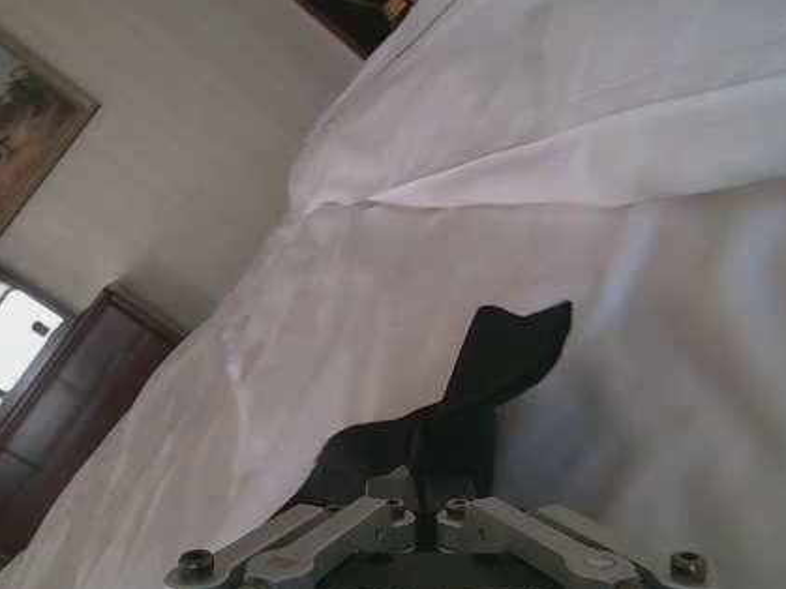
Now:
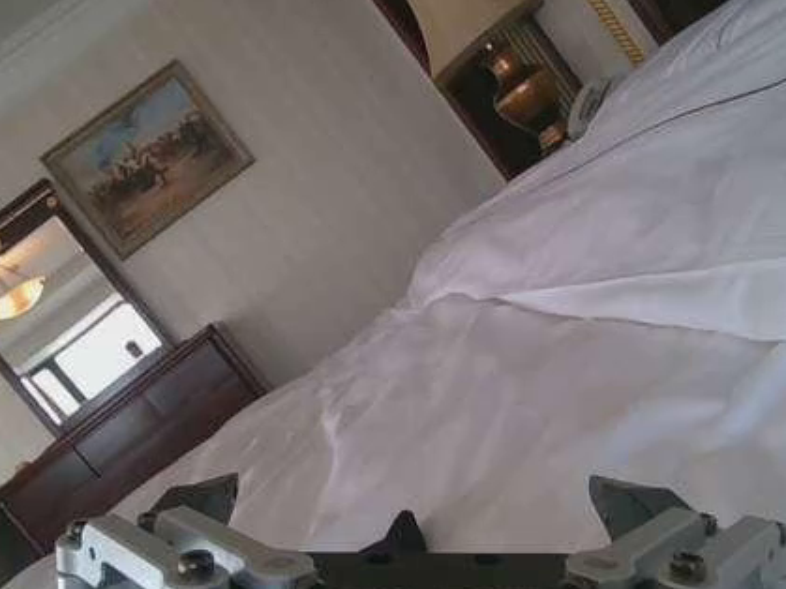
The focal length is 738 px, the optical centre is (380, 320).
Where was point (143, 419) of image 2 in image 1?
[66, 400]
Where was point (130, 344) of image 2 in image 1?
[36, 324]
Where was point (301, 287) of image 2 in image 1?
[188, 224]
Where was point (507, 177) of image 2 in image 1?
[365, 57]
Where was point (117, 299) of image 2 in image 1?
[3, 285]
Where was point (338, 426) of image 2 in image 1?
[241, 374]
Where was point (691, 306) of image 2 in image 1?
[541, 181]
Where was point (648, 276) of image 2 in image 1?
[494, 155]
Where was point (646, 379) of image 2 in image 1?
[512, 271]
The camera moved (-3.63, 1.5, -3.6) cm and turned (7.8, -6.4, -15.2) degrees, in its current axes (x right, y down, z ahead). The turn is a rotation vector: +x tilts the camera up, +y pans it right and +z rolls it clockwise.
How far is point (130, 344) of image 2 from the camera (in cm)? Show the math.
Match in image 1: (36, 324)
Lens distortion: small
Corrected for the turn = (36, 324) rotated by (-7.8, 6.4, 15.2) degrees = (128, 345)
Parallax in x = 128 - 130 = -2 px, too small to triangulate
Estimated depth ≈ 345.4 cm
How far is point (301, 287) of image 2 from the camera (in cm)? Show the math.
Match in image 1: (188, 224)
Lens distortion: small
Corrected for the turn = (188, 224) rotated by (-7.8, 6.4, 15.2) degrees = (292, 290)
Parallax in x = 292 - 301 = -9 px, too small to triangulate
Estimated depth ≈ 358.9 cm
